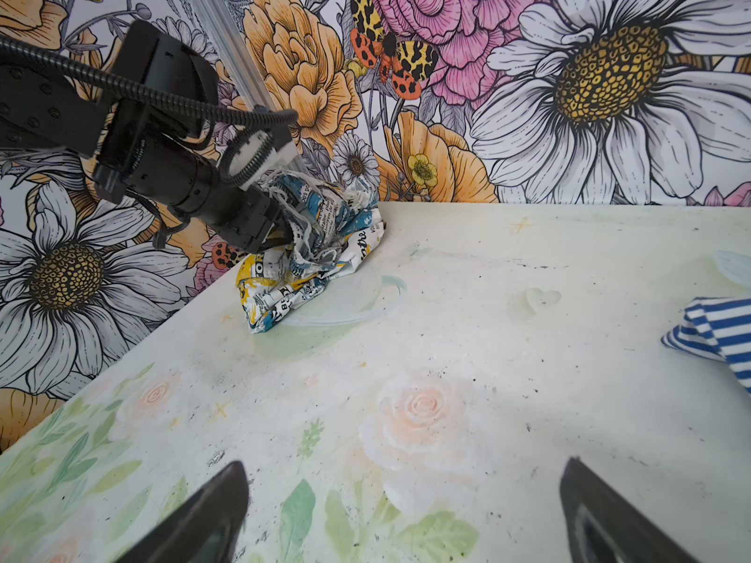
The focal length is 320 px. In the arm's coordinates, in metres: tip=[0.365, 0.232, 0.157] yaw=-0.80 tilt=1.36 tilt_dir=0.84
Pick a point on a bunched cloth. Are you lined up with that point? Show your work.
Bunched cloth: pixel (302, 263)
Spot straight below the gripper: below the image
Offset right in the image ~ -0.180 m
Offset up in the image ~ 0.333 m
Image right, in the arm's axes = (cos(yaw), sin(yaw)) = (cos(-0.80), sin(-0.80)) = (0.697, -0.717)
Image up, in the arm's axes = (-sin(yaw), cos(yaw)) = (0.717, 0.697)
Move = offset right * image right + offset up * image up = -0.180 * (0.697, -0.717) + 0.333 * (0.717, 0.697) = (0.113, 0.361) m
Target = tip + move = (0.365, 0.232) + (0.113, 0.361) = (0.478, 0.593) m
Length of the move = sqrt(0.113**2 + 0.361**2) = 0.378 m
Lined up (within 0.02 m)? 0.378 >= 0.02, so no
